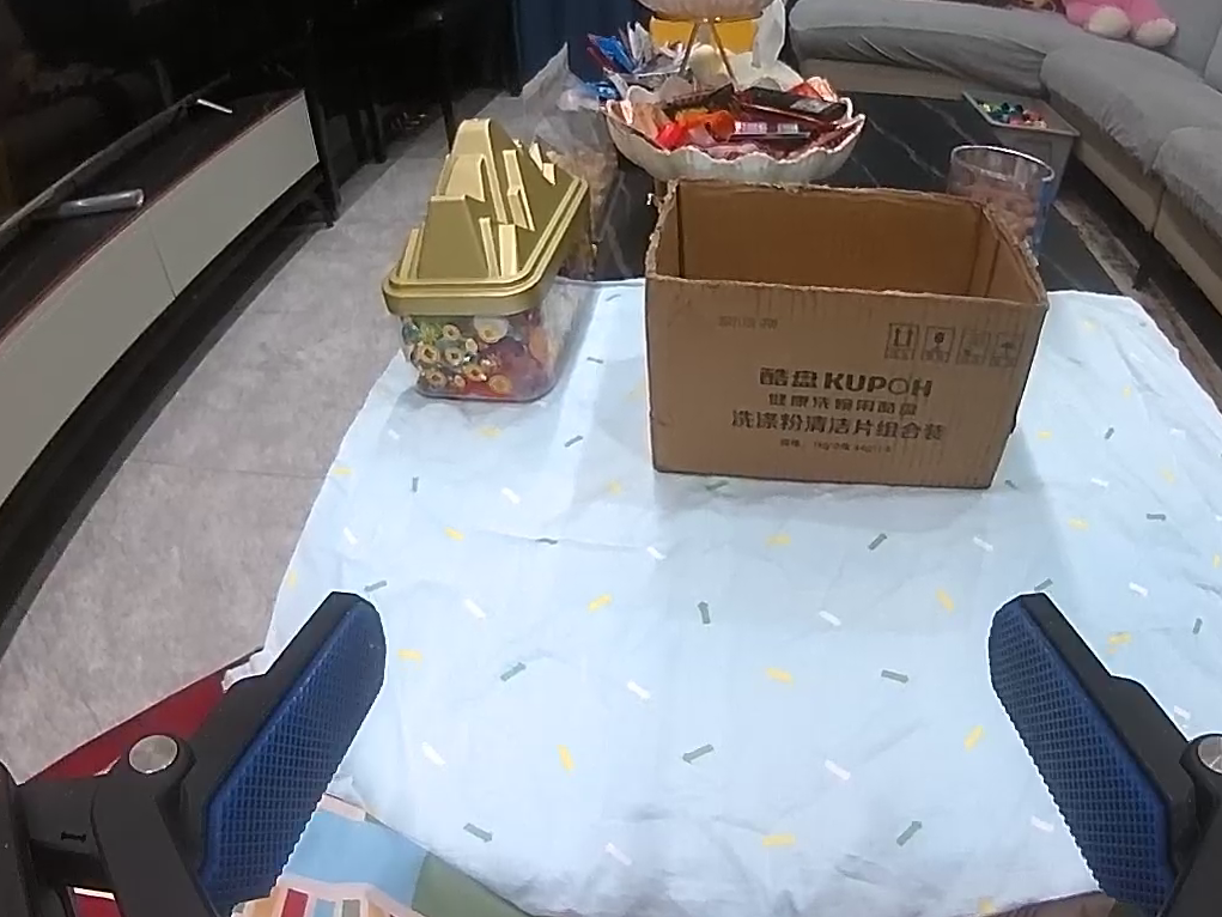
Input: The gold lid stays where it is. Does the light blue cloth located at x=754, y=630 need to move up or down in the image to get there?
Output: up
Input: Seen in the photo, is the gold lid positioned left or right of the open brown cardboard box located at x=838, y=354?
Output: left
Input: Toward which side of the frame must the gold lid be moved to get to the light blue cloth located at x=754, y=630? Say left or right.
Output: right
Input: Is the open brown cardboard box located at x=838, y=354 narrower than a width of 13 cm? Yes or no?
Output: no
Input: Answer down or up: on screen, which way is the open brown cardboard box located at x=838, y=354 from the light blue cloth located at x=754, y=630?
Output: up
